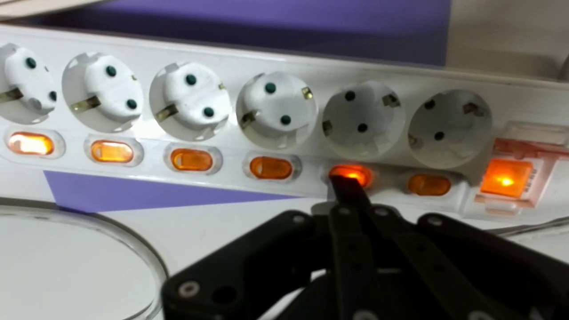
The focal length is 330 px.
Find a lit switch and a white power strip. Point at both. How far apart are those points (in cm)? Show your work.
Lit switch: pixel (362, 174), depth ≈ 17.2 cm
White power strip: pixel (231, 145), depth ≈ 16.7 cm
Offset in the image plane ≈ 6.9 cm
Depth offset = 17.2 - 16.7 = 0.5 cm
Straight-line distance = √(offset in the image plane² + depth offset²) = √(6.9² + 0.5²) = 6.9 cm
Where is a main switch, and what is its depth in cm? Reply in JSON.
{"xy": [506, 178], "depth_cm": 16.9}
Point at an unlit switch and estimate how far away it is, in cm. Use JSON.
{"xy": [430, 184], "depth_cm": 17.2}
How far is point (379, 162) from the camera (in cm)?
16.8
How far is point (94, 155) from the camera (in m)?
0.173
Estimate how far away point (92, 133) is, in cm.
16.5
